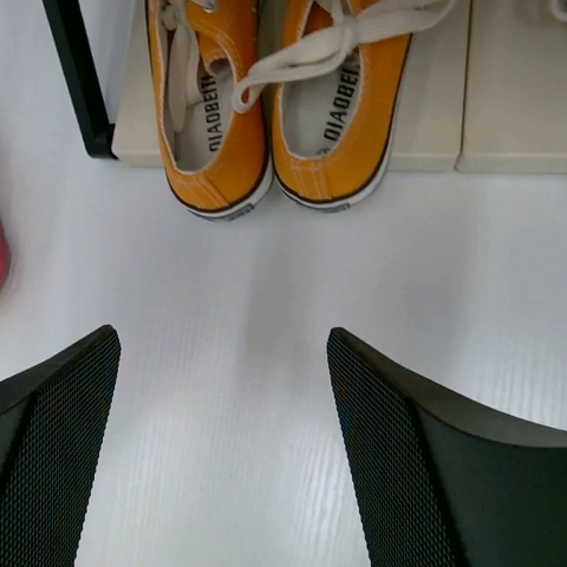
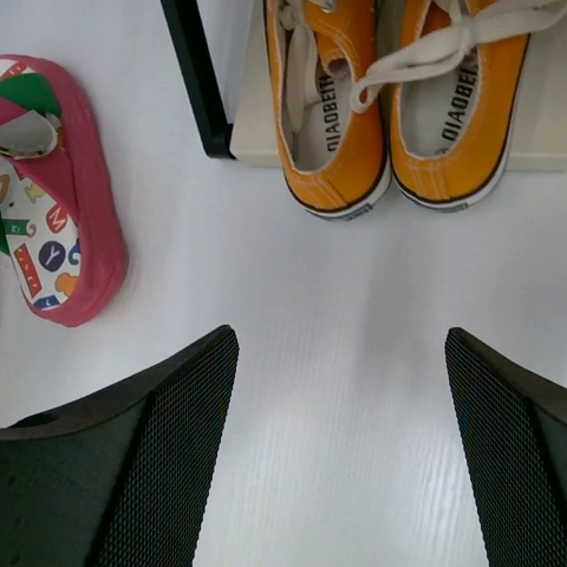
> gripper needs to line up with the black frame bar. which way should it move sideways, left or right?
left
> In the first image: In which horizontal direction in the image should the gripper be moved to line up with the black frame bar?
left
